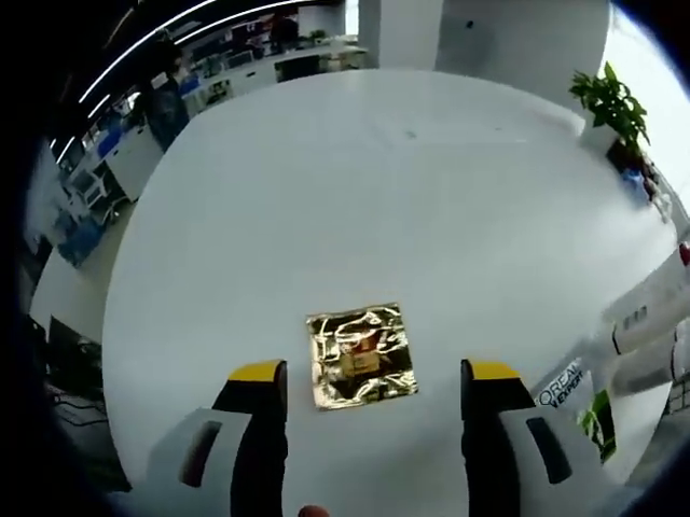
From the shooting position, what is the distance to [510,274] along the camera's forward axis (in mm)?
164

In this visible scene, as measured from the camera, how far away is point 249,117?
35.2 cm

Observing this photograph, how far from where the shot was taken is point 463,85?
514 mm

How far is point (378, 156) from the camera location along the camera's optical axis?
24.5 cm

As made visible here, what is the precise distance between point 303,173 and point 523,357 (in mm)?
269

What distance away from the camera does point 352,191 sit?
21.2 centimetres

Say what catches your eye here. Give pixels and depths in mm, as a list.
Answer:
- white round table (410, 183): 219 mm
- crinkled gold sachet (361, 355): 136 mm

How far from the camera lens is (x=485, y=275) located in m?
0.16

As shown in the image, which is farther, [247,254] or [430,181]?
[430,181]

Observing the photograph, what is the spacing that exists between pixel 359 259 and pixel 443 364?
0.318ft

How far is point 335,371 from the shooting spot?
130 millimetres

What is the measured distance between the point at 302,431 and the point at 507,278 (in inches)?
7.40

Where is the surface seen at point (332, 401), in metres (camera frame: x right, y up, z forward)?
(-0.021, -0.083, 0.120)

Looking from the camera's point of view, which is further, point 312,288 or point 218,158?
point 218,158

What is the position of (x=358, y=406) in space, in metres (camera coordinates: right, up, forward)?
(-0.005, -0.085, 0.119)

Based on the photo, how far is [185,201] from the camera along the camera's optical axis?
0.720 feet

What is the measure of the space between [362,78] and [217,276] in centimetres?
64.7

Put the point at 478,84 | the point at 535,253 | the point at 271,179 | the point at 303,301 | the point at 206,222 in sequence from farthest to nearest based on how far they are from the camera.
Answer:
the point at 478,84 → the point at 271,179 → the point at 206,222 → the point at 535,253 → the point at 303,301
